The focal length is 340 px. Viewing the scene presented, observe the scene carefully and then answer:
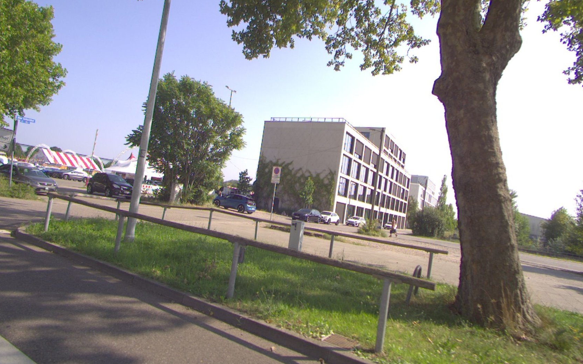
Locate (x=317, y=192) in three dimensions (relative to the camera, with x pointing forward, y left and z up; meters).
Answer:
(51.60, -3.91, -1.57)

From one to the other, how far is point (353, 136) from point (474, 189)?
165 feet

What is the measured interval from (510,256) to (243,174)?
48.9 m

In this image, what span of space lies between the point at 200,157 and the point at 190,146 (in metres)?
2.07

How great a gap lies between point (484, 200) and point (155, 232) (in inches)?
275

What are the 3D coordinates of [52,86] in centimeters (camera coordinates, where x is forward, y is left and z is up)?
(2420, 1685, 650)

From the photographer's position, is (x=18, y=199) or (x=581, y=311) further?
(x=18, y=199)

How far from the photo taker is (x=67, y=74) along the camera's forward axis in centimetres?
2430

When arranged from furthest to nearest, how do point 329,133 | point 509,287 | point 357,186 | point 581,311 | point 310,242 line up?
point 357,186 → point 329,133 → point 310,242 → point 581,311 → point 509,287

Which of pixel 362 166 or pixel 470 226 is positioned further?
pixel 362 166

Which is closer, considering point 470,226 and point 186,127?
point 470,226

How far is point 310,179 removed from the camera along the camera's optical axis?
1824 inches

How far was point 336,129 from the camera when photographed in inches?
2027

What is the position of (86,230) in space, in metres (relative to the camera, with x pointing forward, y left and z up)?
(7.14, 4.31, -0.98)

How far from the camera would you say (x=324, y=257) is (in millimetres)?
9013

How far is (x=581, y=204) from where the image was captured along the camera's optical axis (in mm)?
22982

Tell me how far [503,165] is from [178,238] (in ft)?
22.3

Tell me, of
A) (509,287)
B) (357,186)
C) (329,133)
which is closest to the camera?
(509,287)

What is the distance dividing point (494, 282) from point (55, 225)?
829 cm

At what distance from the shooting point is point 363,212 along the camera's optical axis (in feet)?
205

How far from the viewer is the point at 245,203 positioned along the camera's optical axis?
102 ft

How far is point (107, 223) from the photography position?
830cm

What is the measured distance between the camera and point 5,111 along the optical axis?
22.0 meters
